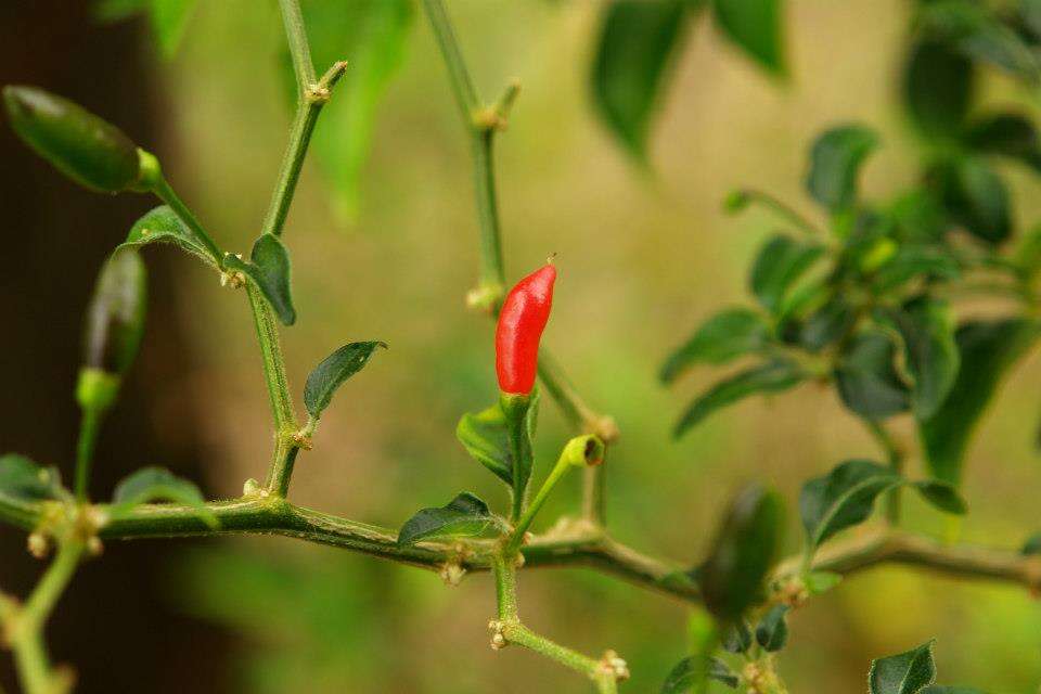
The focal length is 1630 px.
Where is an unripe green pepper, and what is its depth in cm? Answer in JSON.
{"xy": [116, 315], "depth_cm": 24.9}
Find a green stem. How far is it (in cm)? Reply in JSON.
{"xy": [188, 218], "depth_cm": 27.5}
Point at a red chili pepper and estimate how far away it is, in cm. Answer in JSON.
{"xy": [523, 330], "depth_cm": 27.8}
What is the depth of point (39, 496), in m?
0.262
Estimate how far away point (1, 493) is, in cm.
25.8
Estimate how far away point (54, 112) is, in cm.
24.3
